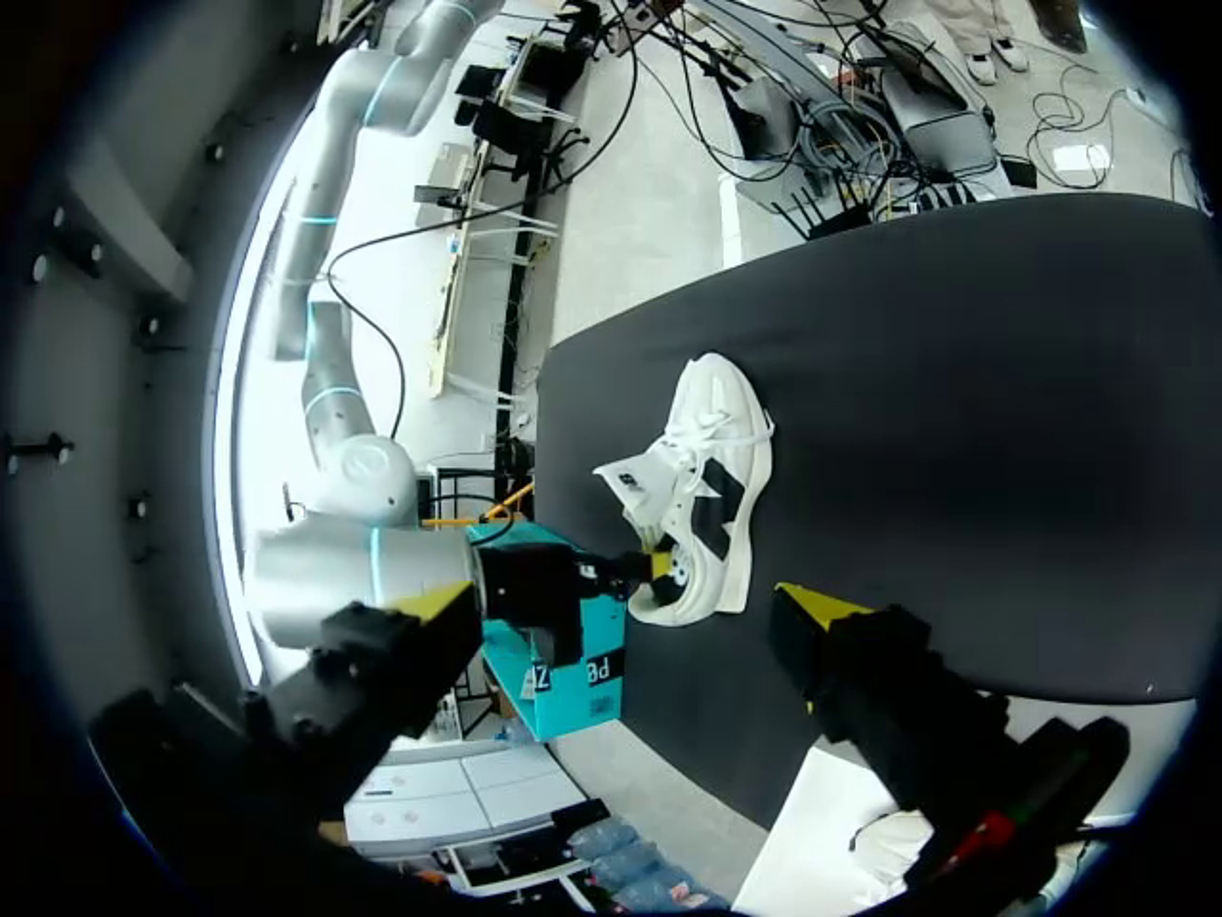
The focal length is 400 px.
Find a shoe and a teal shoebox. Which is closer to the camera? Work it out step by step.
Shoe: pixel (690, 491), depth ≈ 38.5 cm
Teal shoebox: pixel (558, 702), depth ≈ 52.5 cm
Comparison: 38.5 < 52.5
Answer: shoe
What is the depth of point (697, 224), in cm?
155.7
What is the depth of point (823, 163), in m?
0.798
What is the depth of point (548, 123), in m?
3.049
